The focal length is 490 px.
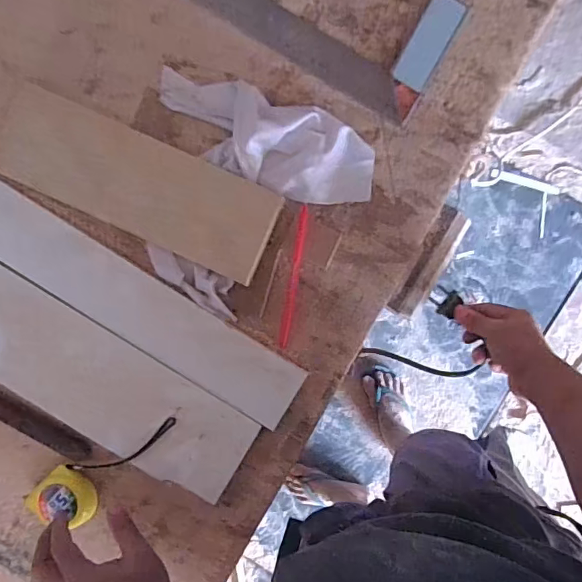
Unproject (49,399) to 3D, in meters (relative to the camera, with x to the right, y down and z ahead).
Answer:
(-0.281, 0.134, 0.587)

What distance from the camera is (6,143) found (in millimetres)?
619

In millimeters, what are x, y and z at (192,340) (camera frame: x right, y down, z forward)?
(-106, 61, 550)

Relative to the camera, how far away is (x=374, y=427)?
4.284 feet

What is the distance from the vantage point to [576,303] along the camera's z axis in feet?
4.059

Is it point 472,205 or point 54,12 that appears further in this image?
point 472,205

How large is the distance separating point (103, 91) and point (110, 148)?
0.062 metres

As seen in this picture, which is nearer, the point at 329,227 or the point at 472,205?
the point at 329,227

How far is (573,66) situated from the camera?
133.5 centimetres

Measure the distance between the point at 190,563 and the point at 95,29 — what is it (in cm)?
61.4

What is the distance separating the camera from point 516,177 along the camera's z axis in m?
1.300

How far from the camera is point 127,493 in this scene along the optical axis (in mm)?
575

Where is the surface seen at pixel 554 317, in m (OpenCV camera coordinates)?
(0.694, 0.079, 1.252)

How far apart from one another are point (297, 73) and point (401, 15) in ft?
0.394

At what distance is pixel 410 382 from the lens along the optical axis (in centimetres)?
128.7

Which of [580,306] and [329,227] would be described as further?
[580,306]

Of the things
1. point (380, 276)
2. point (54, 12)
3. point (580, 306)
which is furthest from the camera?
point (580, 306)

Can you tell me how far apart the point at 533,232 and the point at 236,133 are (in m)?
1.006

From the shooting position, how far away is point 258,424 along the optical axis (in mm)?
538

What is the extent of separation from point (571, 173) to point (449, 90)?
917mm

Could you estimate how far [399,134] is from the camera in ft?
1.838

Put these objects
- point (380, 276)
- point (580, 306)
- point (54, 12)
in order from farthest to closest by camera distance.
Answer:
point (580, 306)
point (54, 12)
point (380, 276)

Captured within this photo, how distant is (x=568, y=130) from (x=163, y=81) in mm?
1117
